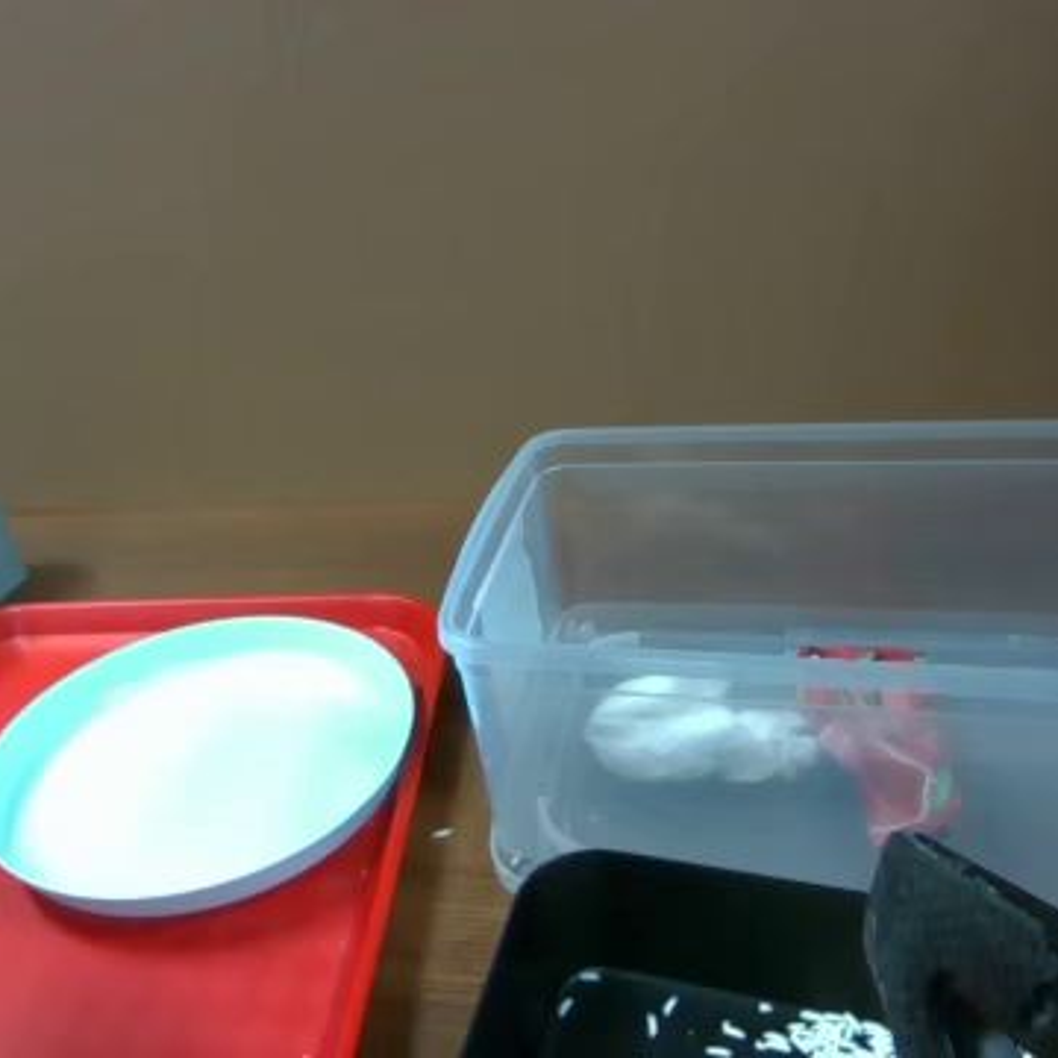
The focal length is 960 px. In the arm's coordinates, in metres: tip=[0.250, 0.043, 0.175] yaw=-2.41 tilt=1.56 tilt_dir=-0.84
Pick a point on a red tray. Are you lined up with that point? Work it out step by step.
Red tray: pixel (227, 983)
Going straight down, the gripper lands: below the picture
Error right in the picture ≈ -0.084 m
Error up in the picture ≈ 0.144 m
Picture right, in the arm's axes = (cos(yaw), sin(yaw)) = (cos(-2.41), sin(-2.41)) = (-0.744, -0.668)
Picture up, in the arm's axes = (-sin(yaw), cos(yaw)) = (0.668, -0.744)
Move = error right × picture right + error up × picture up = -0.084 × (-0.744, -0.668) + 0.144 × (0.668, -0.744) = (0.159, -0.051) m
New position = tip + move = (0.250, 0.043) + (0.159, -0.051) = (0.409, -0.008) m
Length of the move = √(0.159² + (-0.051)²) = 0.167 m
Lined up (within 0.02 m)? 0.167 ≥ 0.02, so no
